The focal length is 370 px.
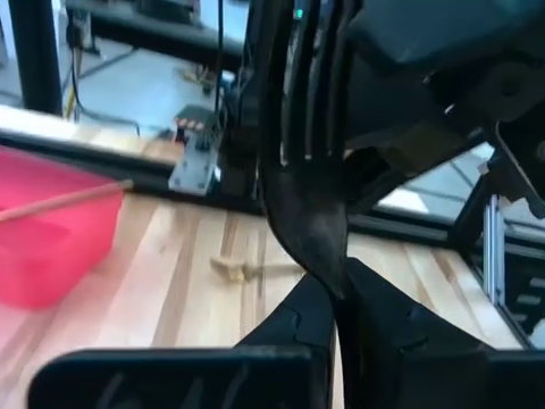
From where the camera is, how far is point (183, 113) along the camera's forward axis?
117.03 inches

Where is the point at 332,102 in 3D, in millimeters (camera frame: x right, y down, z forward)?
(13, -22, 78)

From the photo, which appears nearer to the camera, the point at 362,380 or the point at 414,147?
the point at 362,380

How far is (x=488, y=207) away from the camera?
1.642 feet

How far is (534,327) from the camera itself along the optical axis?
0.617 meters

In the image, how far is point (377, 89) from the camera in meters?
0.099

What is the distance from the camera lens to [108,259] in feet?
1.273

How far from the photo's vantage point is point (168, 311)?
348 millimetres

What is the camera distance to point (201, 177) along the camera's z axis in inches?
20.47

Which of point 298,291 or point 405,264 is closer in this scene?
point 298,291

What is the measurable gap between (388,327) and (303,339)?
0.052 ft

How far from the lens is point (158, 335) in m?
0.324

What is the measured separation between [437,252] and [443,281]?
67mm

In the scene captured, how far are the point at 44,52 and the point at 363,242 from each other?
1.576 meters

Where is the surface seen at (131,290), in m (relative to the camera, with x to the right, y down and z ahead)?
(-0.133, 0.082, 0.361)

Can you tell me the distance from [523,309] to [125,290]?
63.0 centimetres

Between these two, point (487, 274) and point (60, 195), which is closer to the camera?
point (60, 195)

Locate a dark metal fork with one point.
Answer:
(304, 216)
